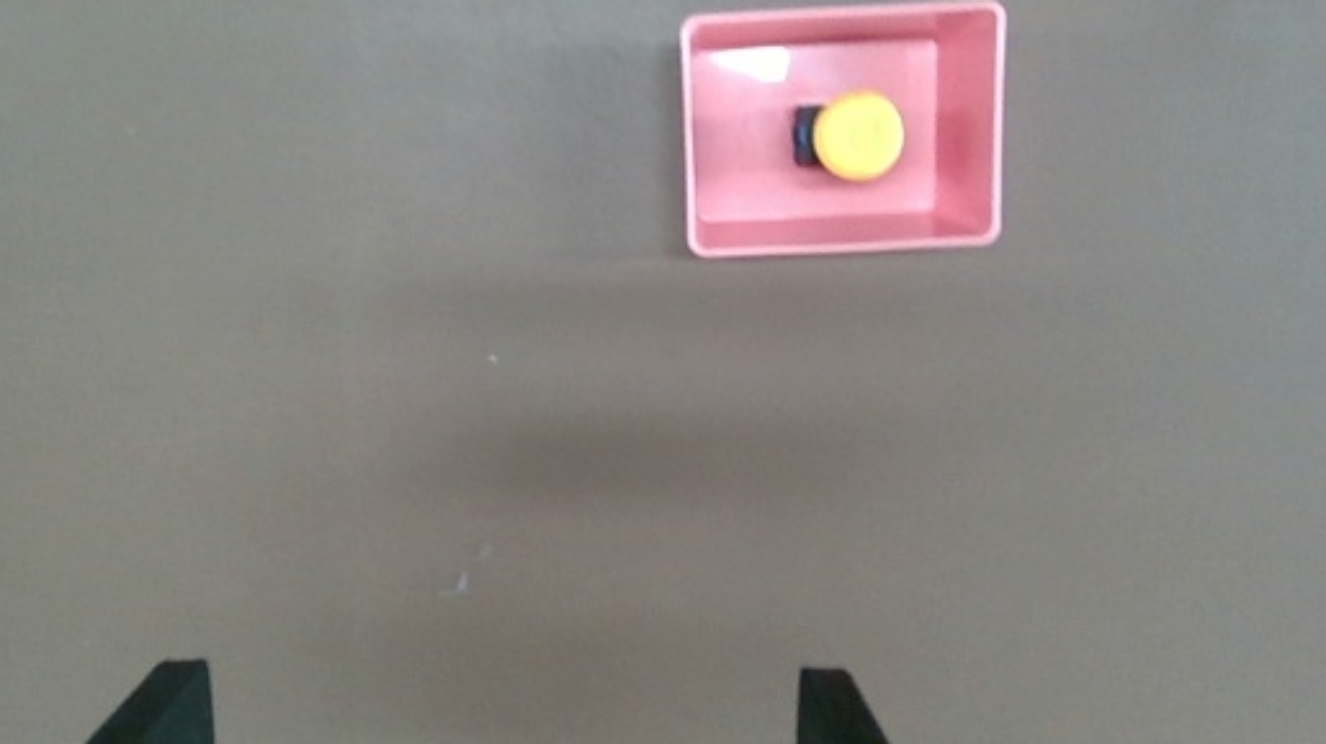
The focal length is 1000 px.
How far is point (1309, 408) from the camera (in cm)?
54.3
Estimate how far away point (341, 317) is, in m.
0.551
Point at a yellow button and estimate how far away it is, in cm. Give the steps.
Position in the image: (858, 127)
Endpoints: (814, 137), (902, 137)
Apparent span = 902 − 814 = 88 px
Real span ≈ 3.9 cm
Distance from the camera = focal length × real span / apparent span = 1000 × 3.9 / 88 = 44.3 cm
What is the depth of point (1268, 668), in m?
0.574
